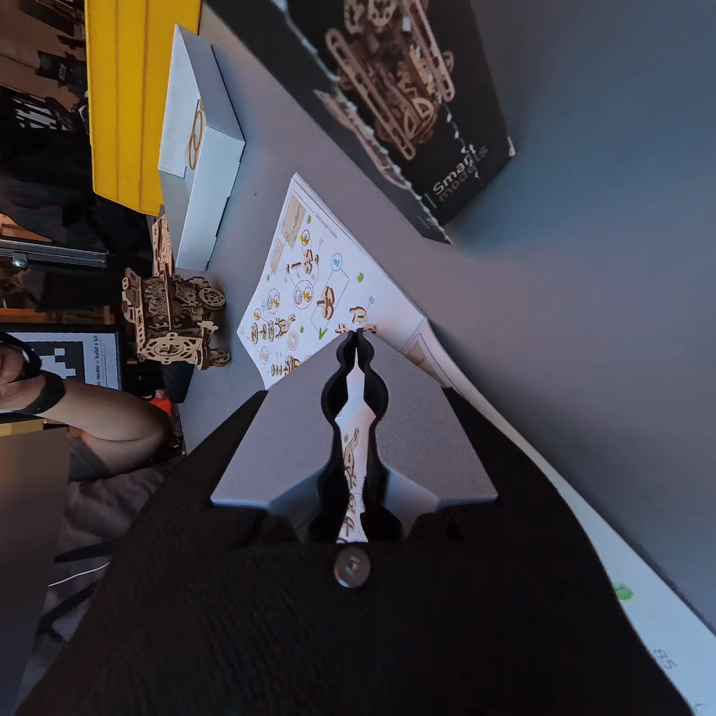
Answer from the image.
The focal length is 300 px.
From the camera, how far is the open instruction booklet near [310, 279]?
19.1 cm.

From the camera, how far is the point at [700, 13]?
6.9 cm.

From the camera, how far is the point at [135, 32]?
33.8 cm.

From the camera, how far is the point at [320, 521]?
16.8 cm.

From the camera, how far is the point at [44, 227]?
85.0 cm.

